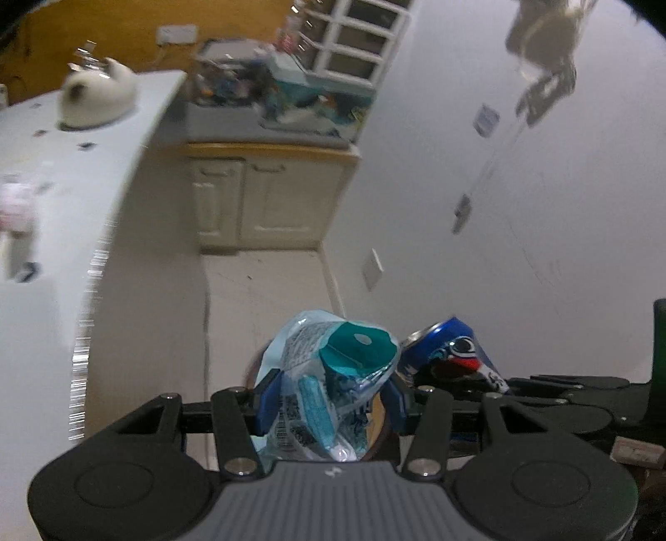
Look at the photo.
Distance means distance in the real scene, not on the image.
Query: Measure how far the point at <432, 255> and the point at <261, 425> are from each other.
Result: approx. 24.7 in
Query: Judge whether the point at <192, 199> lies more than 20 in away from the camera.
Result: yep
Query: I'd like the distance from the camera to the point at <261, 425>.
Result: approx. 3.8 in
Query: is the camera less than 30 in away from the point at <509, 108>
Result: yep
